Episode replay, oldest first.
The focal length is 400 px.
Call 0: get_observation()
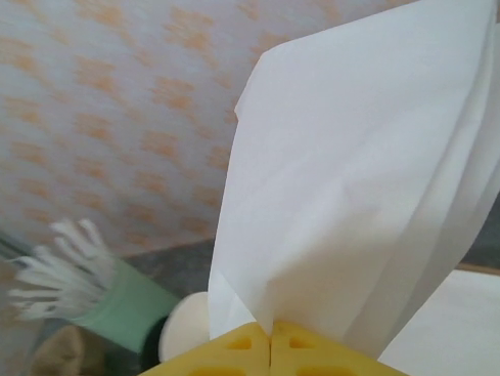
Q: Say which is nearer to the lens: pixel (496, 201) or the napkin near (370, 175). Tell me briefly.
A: The napkin near (370, 175) sits closer.
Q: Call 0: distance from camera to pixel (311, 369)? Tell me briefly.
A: About 6.9 centimetres.
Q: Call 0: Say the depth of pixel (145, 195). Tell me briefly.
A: Looks like 67.4 centimetres.
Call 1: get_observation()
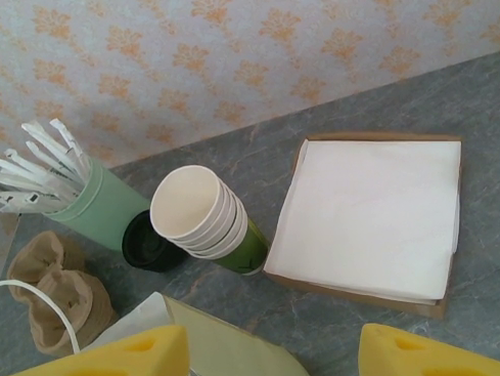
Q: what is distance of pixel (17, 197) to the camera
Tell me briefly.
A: It's about 52.0 centimetres away.
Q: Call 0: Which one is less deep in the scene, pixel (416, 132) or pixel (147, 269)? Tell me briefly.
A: Going with pixel (416, 132).
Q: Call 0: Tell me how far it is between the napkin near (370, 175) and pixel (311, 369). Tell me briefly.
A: Estimated: 5.3 centimetres.
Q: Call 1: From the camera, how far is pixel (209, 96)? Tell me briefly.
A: Pixel (209, 96) sits about 66.3 centimetres away.
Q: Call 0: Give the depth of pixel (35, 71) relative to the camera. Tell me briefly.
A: It's roughly 50.5 centimetres from the lens.
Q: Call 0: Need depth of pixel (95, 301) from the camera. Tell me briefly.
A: The depth is 52.5 centimetres.
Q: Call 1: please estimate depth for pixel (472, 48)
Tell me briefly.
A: The depth is 56.1 centimetres.
